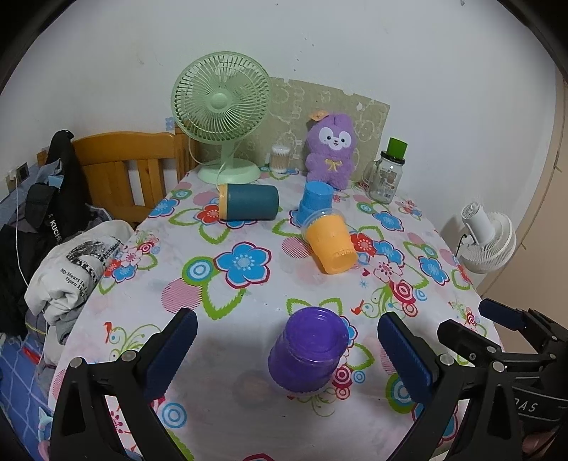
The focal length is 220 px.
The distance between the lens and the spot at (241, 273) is 30 centimeters.
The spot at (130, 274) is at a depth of 26 centimeters.
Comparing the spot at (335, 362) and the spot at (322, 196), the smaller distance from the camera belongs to the spot at (335, 362).
